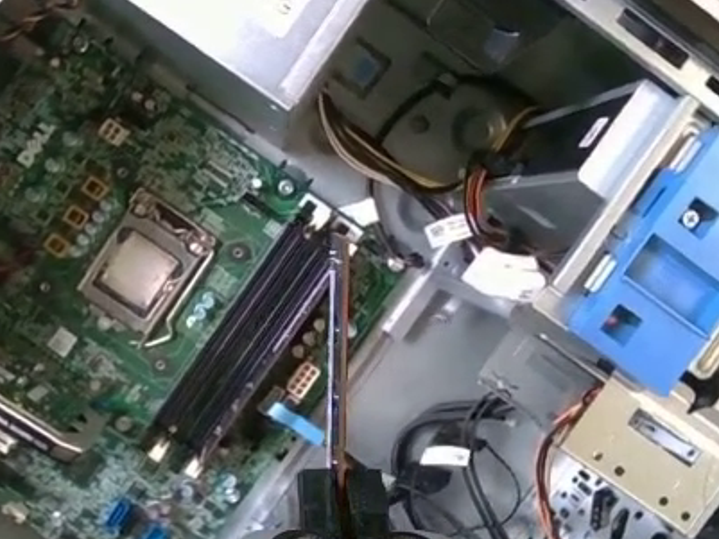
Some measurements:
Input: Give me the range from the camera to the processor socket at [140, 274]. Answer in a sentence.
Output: Relative to the camera, the processor socket at [140, 274] sits at a depth of 369 mm.
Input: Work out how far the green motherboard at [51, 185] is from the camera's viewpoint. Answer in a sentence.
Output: Looking through the camera, the green motherboard at [51, 185] is about 364 mm away.
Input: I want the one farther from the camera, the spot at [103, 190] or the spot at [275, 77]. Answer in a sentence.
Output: Comparing the spot at [103, 190] with the spot at [275, 77], the object at greater depth is the spot at [103, 190].
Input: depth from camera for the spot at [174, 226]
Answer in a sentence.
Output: Relative to the camera, the spot at [174, 226] sits at a depth of 370 mm.
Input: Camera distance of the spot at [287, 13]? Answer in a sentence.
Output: Relative to the camera, the spot at [287, 13] sits at a depth of 234 mm.
